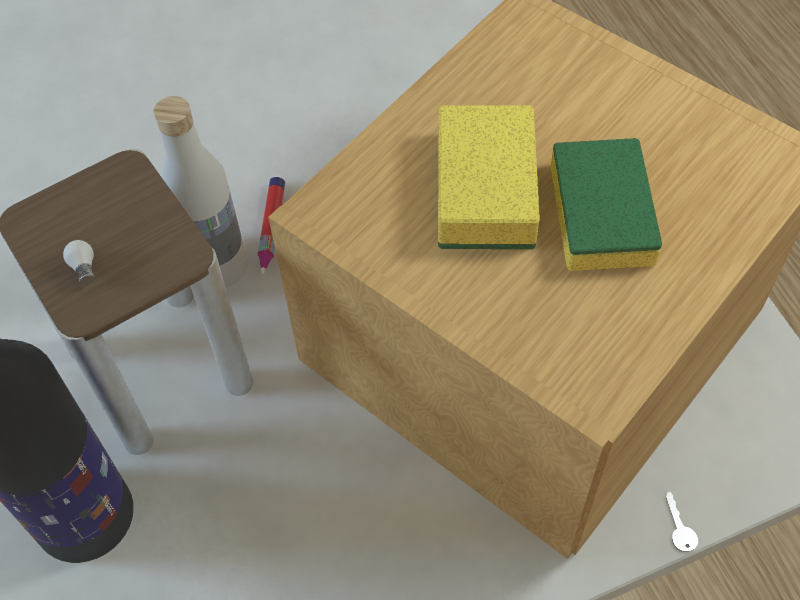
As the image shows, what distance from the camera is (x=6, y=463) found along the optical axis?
0.768m

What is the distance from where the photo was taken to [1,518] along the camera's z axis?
968 mm

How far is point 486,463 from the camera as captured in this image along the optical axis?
0.907 meters

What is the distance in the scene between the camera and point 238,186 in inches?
45.61

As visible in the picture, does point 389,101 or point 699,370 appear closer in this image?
point 699,370

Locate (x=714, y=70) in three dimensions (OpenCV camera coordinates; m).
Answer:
(0.659, -0.481, 2.298)

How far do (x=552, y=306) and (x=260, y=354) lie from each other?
1.152ft

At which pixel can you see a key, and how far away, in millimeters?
(681, 531), 943 millimeters

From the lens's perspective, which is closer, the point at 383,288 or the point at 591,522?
the point at 383,288

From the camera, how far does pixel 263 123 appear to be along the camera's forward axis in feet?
3.951

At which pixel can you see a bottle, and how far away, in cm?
(200, 186), 96.4 cm

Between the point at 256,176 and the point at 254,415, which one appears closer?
the point at 254,415

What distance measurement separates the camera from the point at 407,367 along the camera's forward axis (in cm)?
87.6

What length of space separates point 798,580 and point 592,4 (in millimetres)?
1306

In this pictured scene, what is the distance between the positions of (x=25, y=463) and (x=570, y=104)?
50.8 centimetres

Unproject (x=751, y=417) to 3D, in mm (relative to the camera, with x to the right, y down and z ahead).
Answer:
(321, 107, 1002)

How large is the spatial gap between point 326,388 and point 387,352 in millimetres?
163

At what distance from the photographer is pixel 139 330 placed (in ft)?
3.501

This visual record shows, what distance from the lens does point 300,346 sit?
101.5cm
